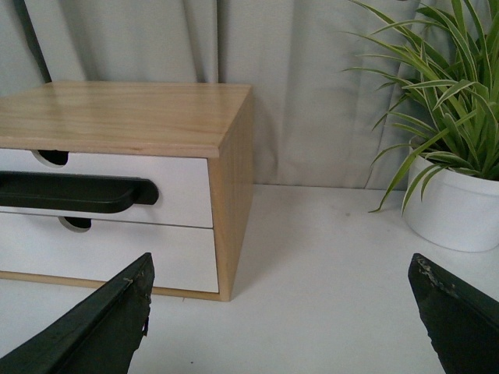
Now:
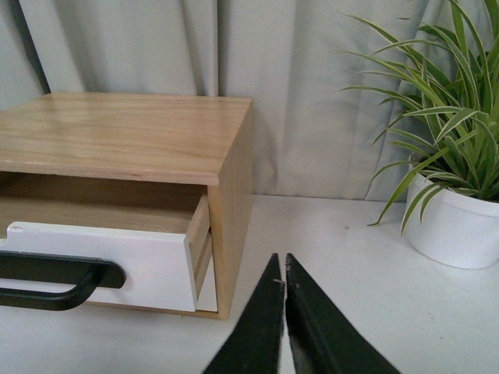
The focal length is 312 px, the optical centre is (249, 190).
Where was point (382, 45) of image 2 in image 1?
[381, 27]
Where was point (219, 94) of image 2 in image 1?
[219, 81]
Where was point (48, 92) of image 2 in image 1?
[49, 81]
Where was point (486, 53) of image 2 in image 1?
[485, 36]
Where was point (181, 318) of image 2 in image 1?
[182, 300]
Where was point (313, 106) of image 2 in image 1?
[312, 92]
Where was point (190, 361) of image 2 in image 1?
[191, 341]
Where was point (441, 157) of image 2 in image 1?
[441, 139]
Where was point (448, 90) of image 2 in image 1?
[448, 73]
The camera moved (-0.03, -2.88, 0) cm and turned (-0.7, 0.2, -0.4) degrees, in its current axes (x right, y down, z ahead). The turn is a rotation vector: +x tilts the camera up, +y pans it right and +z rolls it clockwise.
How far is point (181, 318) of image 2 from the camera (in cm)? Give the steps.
In image 1: (182, 300)
Lens distortion: small
Corrected for the turn = (182, 300) rotated by (0.7, -0.2, 0.4) degrees = (180, 295)
Disparity in y = 295 - 318 = -23 px
Pixels from centre = 295 - 190 = 105 px
Depth = (focal length · move down - pixels from centre · move ahead) / disparity = (312 · (-2.88) - 105 · 0) / (-23) = (-898.56 - 0) / (-23) = -898.56 / (-23) = 39.1 cm
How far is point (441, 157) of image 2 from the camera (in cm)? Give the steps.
In image 1: (441, 139)
Lens distortion: small
Corrected for the turn = (441, 139) rotated by (0.7, -0.2, 0.4) degrees = (440, 137)
Disparity in y = 137 - 157 = -20 px
Pixels from centre = 137 - 190 = -53 px
Depth = (focal length · move down - pixels from centre · move ahead) / disparity = (312 · (-2.88) - (-53) · 0) / (-20) = (-898.56 - 0) / (-20) = -898.56 / (-20) = 44.9 cm
